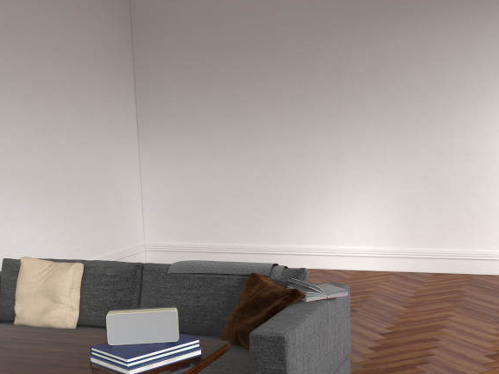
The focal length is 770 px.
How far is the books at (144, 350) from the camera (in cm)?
301.1
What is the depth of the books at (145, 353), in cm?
301.4
